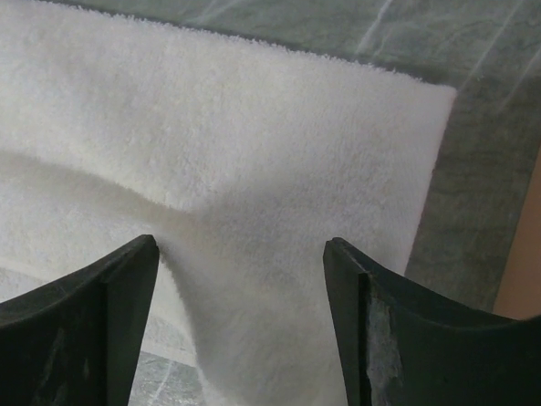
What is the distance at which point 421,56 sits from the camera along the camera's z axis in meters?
0.164

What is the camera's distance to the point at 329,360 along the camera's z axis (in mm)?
163

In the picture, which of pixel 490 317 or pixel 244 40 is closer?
pixel 490 317

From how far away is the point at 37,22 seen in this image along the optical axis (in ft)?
0.623

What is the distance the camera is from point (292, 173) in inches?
6.65

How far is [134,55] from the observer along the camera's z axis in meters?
0.183

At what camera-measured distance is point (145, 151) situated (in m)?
0.177

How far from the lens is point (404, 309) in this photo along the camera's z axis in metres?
0.076

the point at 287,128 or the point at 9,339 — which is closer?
the point at 9,339

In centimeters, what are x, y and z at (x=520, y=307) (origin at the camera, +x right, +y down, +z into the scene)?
(8.4, 3.5, 13.6)

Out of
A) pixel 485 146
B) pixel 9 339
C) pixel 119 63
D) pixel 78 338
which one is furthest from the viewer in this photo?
pixel 119 63

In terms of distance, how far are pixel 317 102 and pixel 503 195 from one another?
82 millimetres

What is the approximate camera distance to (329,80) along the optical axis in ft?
0.558

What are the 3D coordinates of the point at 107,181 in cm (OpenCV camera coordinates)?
(-7.6, -1.0, 18.0)

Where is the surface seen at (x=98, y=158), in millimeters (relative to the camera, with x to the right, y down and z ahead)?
(-80, -21, 181)

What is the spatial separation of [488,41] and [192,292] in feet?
0.528

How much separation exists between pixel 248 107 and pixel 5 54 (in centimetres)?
12.8

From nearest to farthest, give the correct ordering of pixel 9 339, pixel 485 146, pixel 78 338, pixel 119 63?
pixel 9 339 → pixel 78 338 → pixel 485 146 → pixel 119 63

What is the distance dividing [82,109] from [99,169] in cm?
3.0

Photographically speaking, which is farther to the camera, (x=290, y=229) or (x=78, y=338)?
(x=290, y=229)

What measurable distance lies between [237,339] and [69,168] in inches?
4.39

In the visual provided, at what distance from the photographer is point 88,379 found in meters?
0.087

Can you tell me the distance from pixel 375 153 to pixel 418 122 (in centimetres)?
2.1
